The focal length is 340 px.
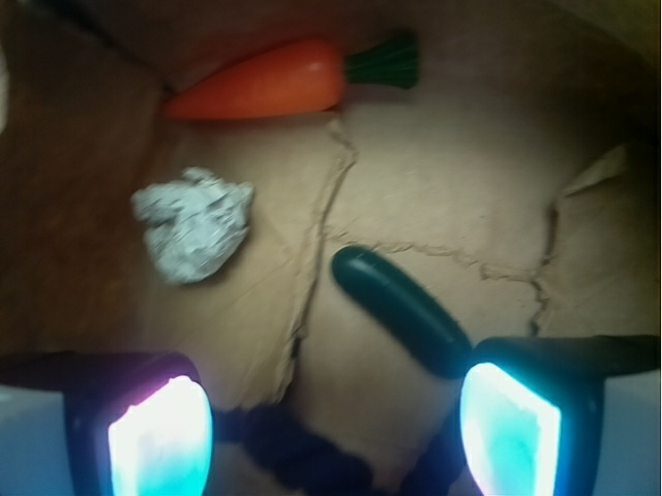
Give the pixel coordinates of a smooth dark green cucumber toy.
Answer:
(398, 309)

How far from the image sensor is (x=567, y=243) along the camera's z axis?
6.15 inches

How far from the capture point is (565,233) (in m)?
0.157

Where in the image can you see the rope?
[310,448]
